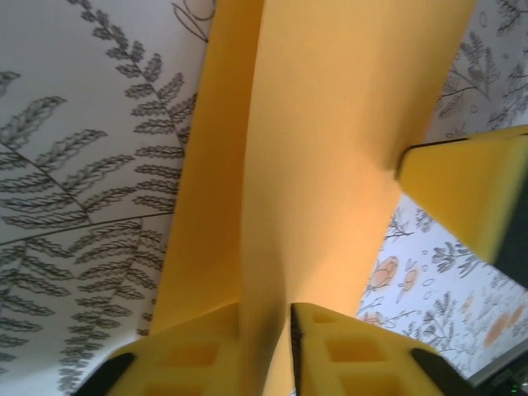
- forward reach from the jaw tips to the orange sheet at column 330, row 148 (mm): 30
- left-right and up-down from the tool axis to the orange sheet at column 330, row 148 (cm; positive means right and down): +1.8, -4.1
